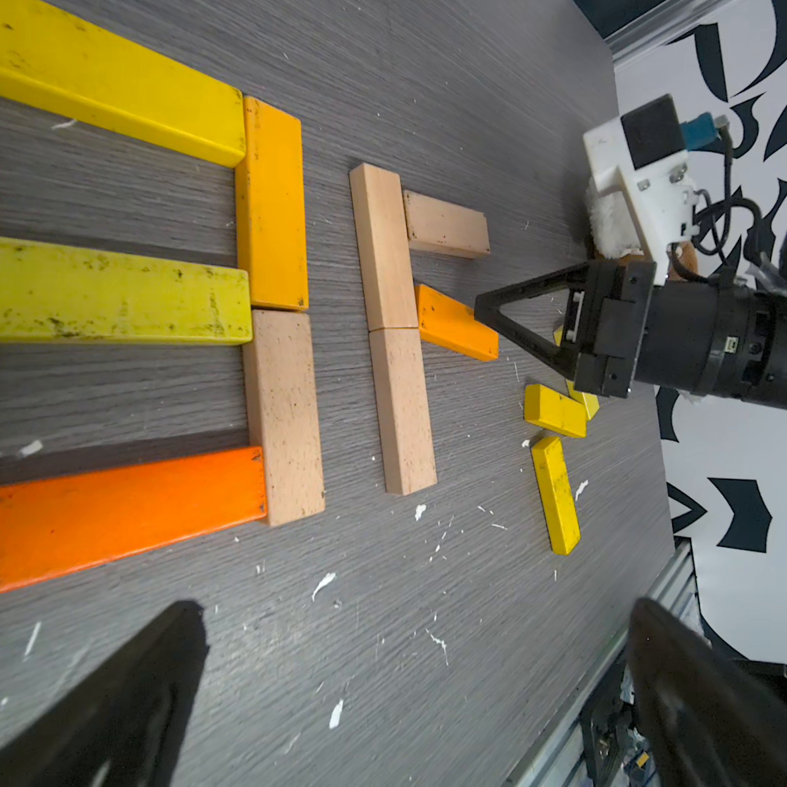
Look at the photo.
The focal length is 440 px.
Check whether the end effector's approach axis comes within 0.02 m of the short tan plank at <281, 397>. no
The wide yellow plank at <40, 58> is the target. How far do I shift sideways and vertically to align? In meters, please. left by 0.122 m; up by 0.111 m
is the orange plank at <58, 526> left of the jaws yes
